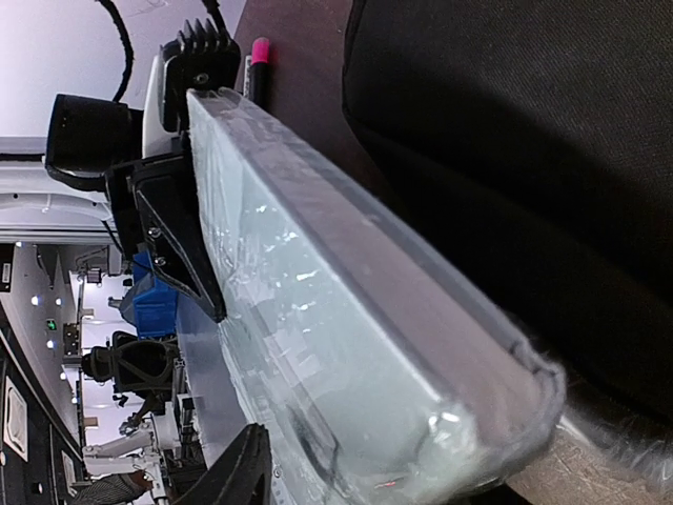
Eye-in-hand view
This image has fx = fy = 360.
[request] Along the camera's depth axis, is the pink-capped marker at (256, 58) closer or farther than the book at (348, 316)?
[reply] Farther.
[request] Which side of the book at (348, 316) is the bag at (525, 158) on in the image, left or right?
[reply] Right.
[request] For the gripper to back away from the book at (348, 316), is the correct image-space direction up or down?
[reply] Down.
